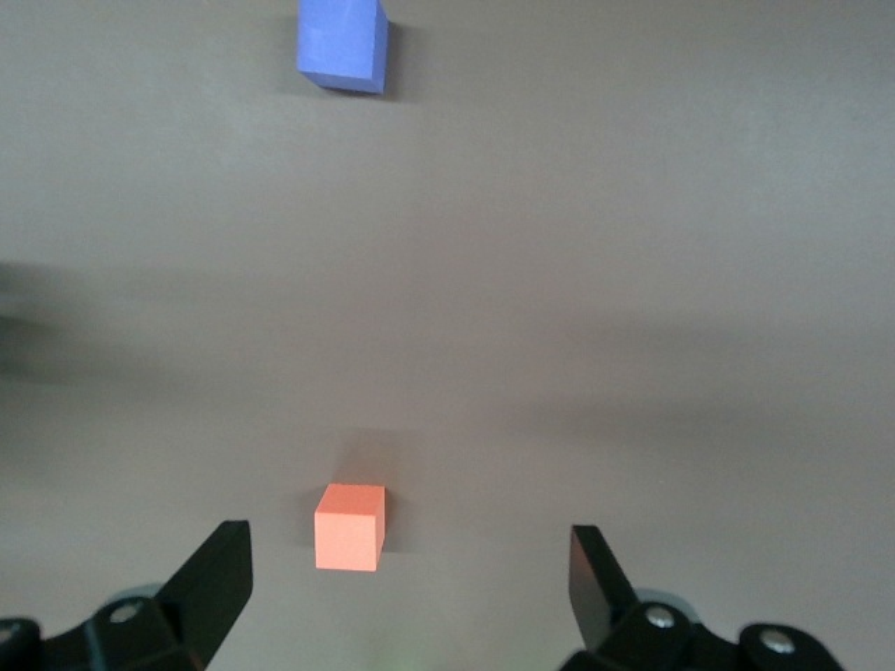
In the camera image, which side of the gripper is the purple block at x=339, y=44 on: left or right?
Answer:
left
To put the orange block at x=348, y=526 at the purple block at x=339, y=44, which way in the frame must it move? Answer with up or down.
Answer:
up
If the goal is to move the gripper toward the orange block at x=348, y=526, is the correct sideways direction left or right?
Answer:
left
